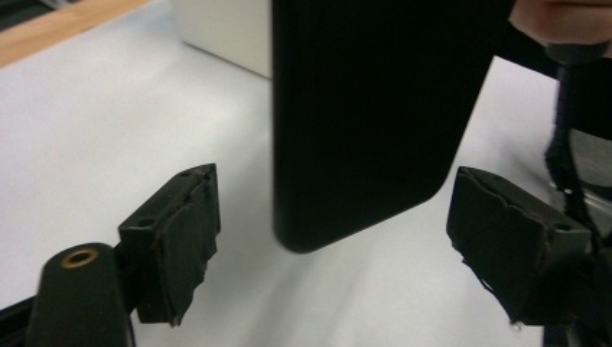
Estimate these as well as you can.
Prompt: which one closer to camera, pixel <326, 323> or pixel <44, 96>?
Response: pixel <326, 323>

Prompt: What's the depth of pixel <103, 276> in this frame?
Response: approx. 0.058 m

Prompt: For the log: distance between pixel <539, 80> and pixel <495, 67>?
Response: approx. 0.056 m

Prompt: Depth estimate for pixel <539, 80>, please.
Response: approx. 0.394 m

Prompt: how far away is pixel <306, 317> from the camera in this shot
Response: approx. 0.195 m

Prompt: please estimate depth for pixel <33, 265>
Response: approx. 0.195 m

